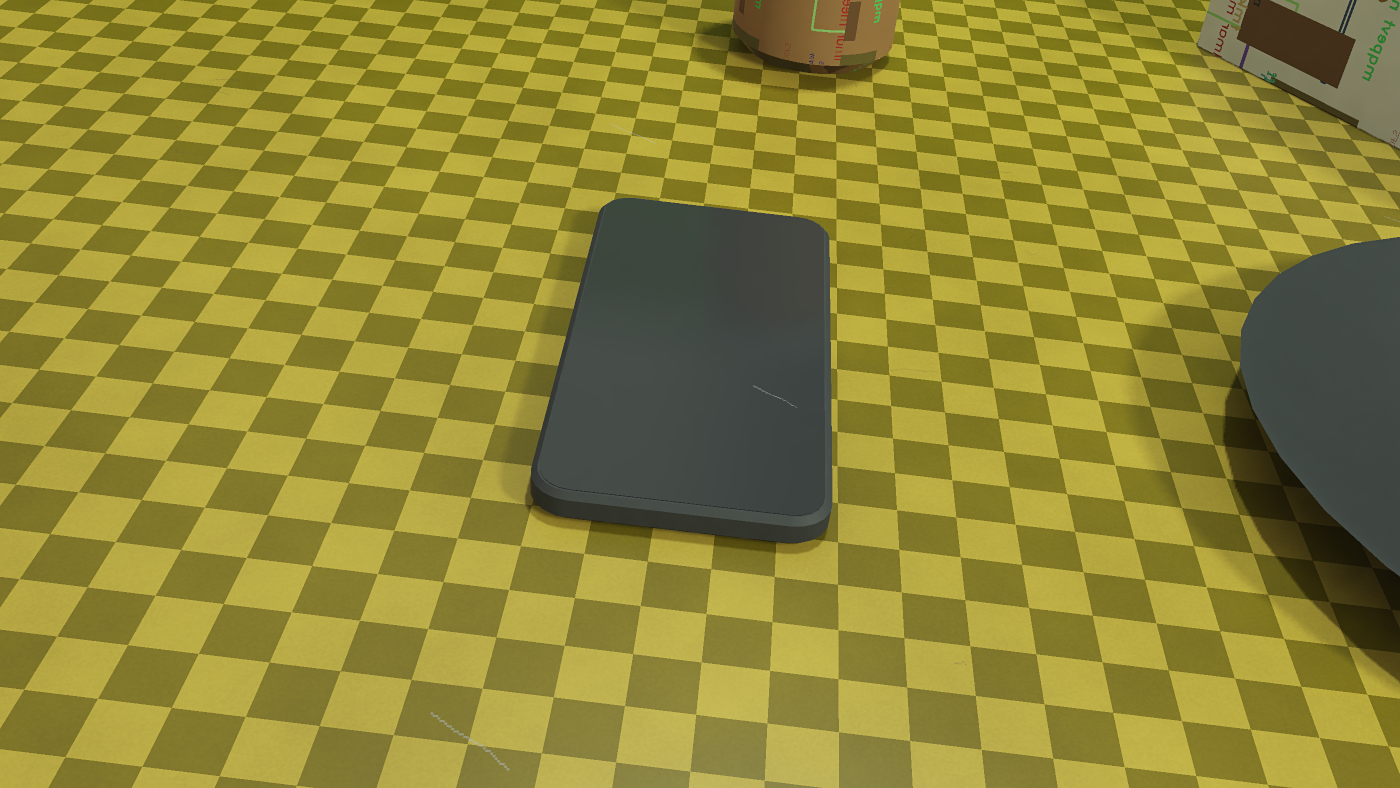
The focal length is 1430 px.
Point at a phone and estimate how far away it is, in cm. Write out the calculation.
Position in the image: (695, 376)
Opposite edges: (561, 353), (830, 384)
Apparent size = √((830 - 561)² + (384 - 353)²) = 271 px
Physical size ≈ 7.0 cm
Distance = focal length · physical size / apparent size = 1430 · 7.0 / 271 = 36.9 cm
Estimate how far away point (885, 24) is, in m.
0.550
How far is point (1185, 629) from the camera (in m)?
0.319
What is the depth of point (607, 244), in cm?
41.7
